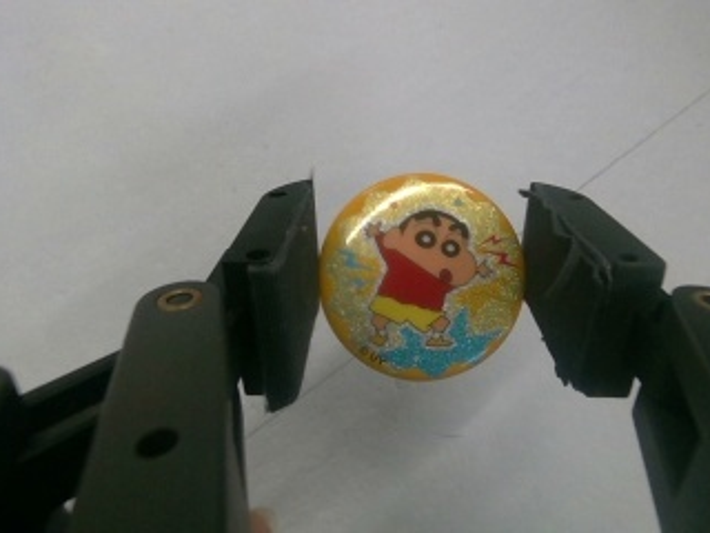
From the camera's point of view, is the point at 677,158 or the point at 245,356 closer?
the point at 245,356

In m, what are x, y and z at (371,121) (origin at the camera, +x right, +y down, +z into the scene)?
(0.006, -0.053, 0.177)

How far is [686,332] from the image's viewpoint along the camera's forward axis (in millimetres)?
65

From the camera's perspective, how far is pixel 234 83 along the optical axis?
0.595 ft

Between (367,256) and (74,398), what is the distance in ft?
0.174

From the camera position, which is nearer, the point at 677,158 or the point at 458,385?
the point at 458,385

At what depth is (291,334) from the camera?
3.28 inches

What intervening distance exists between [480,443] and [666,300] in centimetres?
8.0

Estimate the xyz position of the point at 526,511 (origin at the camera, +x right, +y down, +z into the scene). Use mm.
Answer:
(48, 68, 130)

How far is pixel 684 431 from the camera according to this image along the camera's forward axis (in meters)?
0.066

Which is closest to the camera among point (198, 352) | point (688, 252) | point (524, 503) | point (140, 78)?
point (198, 352)

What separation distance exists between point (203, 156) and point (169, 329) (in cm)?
11.2

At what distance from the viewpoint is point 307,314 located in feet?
0.307

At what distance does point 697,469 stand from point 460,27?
0.608 ft

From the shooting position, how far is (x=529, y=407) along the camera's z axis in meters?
0.141

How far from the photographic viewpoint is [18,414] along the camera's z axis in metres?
0.064

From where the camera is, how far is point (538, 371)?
5.70 inches

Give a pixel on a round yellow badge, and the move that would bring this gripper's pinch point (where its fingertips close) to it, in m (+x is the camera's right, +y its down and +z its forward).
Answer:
(422, 272), offset (0.001, 0.006, -0.015)
